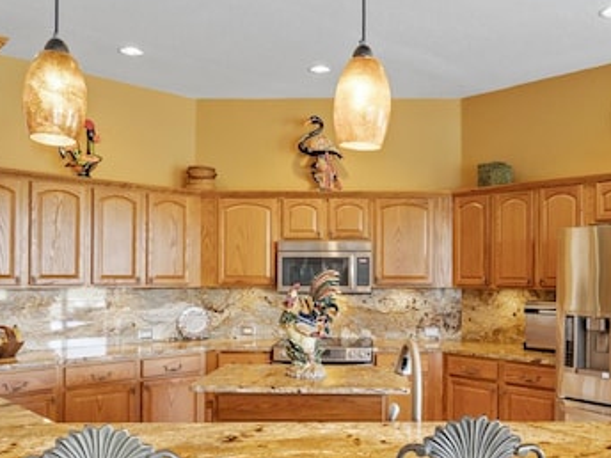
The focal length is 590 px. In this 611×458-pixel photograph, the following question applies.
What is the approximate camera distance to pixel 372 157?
540 centimetres

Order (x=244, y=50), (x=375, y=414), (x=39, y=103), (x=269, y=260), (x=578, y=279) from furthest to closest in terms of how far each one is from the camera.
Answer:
1. (x=269, y=260)
2. (x=244, y=50)
3. (x=578, y=279)
4. (x=375, y=414)
5. (x=39, y=103)

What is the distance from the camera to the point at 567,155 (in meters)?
4.55

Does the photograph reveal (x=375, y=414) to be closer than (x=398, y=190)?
Yes

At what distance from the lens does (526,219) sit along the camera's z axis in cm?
447

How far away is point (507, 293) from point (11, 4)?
13.3 feet

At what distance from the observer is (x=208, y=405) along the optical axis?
9.34ft

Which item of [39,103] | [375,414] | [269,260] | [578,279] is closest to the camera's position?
[39,103]

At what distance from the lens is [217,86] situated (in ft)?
17.0

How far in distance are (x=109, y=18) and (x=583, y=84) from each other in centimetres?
337

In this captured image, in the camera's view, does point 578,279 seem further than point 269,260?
No

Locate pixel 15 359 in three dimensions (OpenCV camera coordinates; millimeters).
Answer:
(-1846, 847, 3926)

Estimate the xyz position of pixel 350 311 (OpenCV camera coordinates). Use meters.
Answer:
(0.42, 0.76, 5.34)

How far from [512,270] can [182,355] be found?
2663 mm

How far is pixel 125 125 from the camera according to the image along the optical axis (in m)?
5.17

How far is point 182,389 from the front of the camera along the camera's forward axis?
4.58 m

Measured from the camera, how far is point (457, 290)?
206 inches

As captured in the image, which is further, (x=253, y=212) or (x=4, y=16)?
(x=253, y=212)

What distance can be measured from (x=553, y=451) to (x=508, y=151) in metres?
3.97

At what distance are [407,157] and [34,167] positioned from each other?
3.01 m

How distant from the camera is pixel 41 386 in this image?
3859 millimetres

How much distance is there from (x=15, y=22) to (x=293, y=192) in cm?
229

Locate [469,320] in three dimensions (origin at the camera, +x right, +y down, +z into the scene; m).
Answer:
(1.47, 0.81, 5.12)
